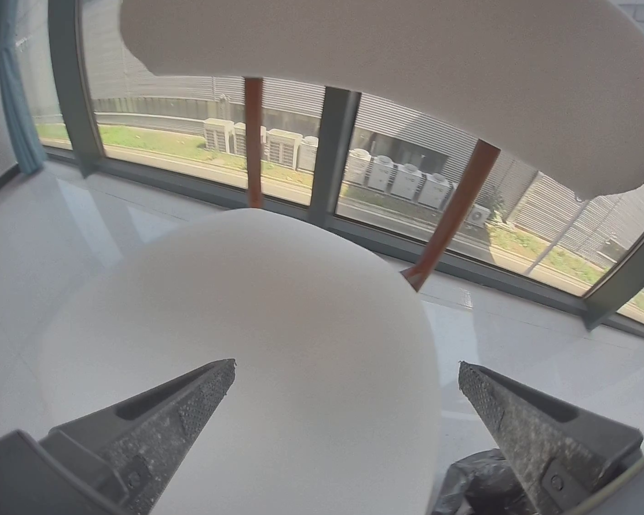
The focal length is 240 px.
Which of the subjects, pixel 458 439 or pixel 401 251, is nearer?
pixel 458 439

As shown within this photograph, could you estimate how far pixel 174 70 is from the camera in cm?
16.7

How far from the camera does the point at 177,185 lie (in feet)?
2.936

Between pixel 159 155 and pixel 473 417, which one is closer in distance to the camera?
pixel 473 417

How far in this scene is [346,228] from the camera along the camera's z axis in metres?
0.878

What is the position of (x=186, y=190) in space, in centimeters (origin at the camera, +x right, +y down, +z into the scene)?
(-56.5, -27.4, 89.8)

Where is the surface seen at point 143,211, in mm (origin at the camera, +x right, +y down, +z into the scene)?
(-715, -180, 817)

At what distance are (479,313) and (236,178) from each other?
42.86 inches

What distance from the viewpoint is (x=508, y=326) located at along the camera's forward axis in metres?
0.765

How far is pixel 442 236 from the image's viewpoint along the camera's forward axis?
0.933 feet

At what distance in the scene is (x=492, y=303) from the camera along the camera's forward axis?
0.831 m

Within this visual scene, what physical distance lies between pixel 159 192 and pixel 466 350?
4.394 feet

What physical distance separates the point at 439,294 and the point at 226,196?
90.0 cm

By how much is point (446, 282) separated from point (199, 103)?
44.70 inches

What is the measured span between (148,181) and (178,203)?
0.769 ft

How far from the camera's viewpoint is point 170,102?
2.284 ft

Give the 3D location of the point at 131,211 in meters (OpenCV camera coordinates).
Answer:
(-0.769, -0.178, 0.803)

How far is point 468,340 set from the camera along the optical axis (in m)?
0.704

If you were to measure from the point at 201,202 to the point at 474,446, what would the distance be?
1256 millimetres

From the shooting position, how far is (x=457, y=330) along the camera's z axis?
0.727 meters
